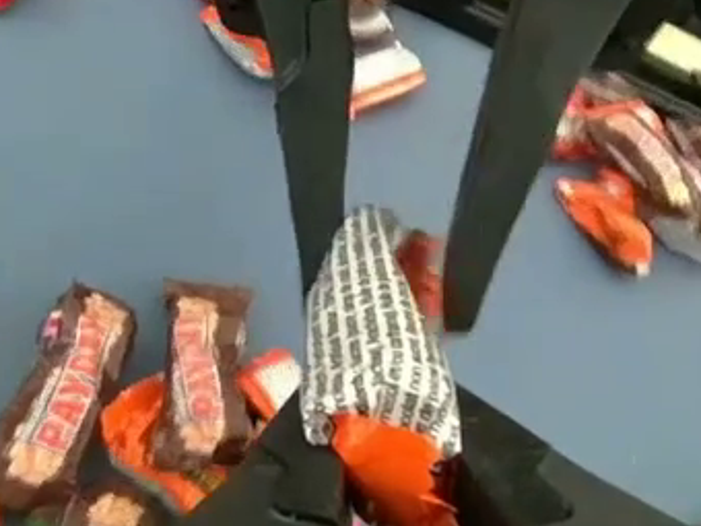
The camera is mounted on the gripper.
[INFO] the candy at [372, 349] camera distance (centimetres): 8.5
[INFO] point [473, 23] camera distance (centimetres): 51.8
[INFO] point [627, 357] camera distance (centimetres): 39.2
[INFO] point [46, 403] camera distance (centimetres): 22.7
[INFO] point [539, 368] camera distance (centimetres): 36.3
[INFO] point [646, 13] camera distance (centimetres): 12.8
